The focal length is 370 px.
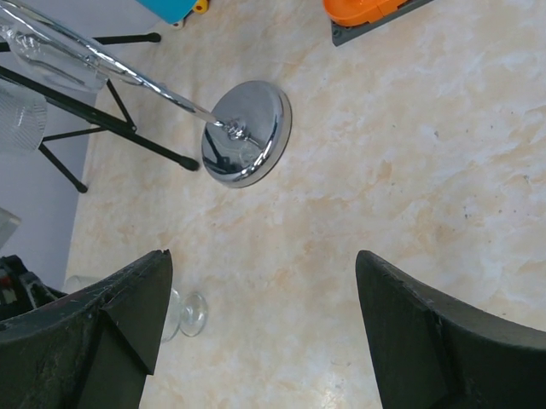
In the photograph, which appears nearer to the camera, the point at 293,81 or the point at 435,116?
the point at 435,116

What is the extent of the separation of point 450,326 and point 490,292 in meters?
0.255

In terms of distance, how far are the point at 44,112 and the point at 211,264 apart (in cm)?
25.8

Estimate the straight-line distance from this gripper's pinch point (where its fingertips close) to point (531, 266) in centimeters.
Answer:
23.7

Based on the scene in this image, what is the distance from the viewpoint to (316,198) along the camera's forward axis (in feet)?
1.343

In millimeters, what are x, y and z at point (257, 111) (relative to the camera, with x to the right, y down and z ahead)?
(-21, -121, 478)

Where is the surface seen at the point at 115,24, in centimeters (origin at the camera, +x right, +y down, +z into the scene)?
(-32.9, -37.7, 76.4)

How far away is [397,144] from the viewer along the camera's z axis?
1.202 feet

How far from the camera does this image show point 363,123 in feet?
1.300

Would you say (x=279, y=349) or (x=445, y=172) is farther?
(x=279, y=349)

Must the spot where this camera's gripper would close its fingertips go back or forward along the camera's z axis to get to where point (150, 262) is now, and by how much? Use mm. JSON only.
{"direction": "back", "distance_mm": 25}

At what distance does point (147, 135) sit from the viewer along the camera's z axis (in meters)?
0.670

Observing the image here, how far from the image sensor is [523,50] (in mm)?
315

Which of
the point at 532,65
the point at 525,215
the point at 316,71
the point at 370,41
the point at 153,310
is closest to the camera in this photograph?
the point at 153,310

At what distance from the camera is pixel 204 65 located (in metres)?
0.609

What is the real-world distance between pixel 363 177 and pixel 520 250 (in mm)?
152

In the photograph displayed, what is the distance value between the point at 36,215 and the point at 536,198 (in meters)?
0.851

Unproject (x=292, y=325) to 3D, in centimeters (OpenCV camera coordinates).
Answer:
(2.0, 12.9, 39.0)

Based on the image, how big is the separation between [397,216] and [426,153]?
65mm

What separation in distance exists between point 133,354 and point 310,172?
0.338 m

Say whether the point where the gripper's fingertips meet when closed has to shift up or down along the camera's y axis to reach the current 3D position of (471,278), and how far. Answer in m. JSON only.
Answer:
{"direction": "down", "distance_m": 0.038}

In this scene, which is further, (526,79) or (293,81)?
(293,81)

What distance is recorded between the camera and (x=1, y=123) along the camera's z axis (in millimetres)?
317

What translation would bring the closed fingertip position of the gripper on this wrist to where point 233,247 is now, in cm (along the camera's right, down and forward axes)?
(-4.6, 3.3, 32.2)

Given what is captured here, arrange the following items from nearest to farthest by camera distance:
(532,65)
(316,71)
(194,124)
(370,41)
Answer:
(532,65), (370,41), (316,71), (194,124)

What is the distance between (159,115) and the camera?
2.161ft

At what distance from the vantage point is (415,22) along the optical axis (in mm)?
386
